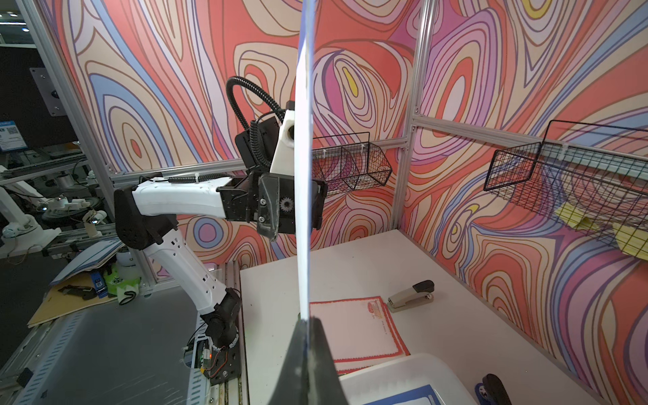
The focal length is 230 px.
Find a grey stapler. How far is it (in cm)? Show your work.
Position in the image: (412, 297)
Edge pixels: (387, 304), (434, 289)
Size in the image = sqrt((434 - 387)^2 + (304 - 289)^2) = 49 px
Physical size: about 15.2 cm
Depth = focal length * physical size / size in the image = 230 * 15.2 / 49 = 71.3 cm
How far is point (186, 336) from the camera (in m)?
0.627
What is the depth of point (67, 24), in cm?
50.6
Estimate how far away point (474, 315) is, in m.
0.665
